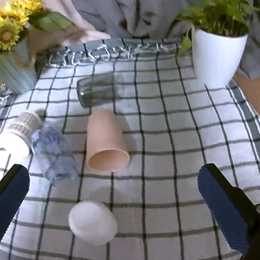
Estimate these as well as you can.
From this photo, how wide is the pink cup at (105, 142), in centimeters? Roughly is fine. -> about 7 cm
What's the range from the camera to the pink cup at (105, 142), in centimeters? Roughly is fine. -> about 34 cm
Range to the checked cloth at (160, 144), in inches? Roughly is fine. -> about 16 in
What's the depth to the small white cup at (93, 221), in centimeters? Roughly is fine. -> about 26 cm
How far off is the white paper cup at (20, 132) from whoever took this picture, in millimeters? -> about 389 mm
